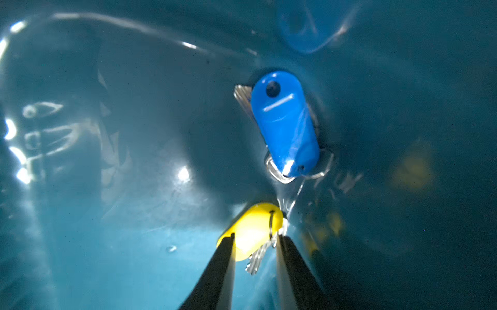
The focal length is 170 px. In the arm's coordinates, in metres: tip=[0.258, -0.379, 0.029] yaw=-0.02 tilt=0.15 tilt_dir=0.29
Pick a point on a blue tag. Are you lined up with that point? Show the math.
Blue tag: at (280, 110)
Spot straight below the gripper: (249, 231)
Offset right in the image: about 0.015 m
Offset up in the image: about 0.069 m
Image right, in the arm's axes = (cos(yaw), sin(yaw)) = (cos(-0.02), sin(-0.02)) = (1.000, -0.020)
Image up, in the arm's axes = (-sin(yaw), cos(yaw)) = (0.020, 1.000)
Move = offset right * image right + offset up * image up = 0.015 * (1.000, -0.020) + 0.069 * (0.020, 1.000) = (0.016, 0.069) m
Target = tip + move = (0.258, -0.379) + (0.016, 0.069) = (0.274, -0.310) m
Distance to move = sqrt(0.016^2 + 0.069^2) = 0.071 m
Lined up (within 0.02 m)? 0.071 >= 0.02, so no
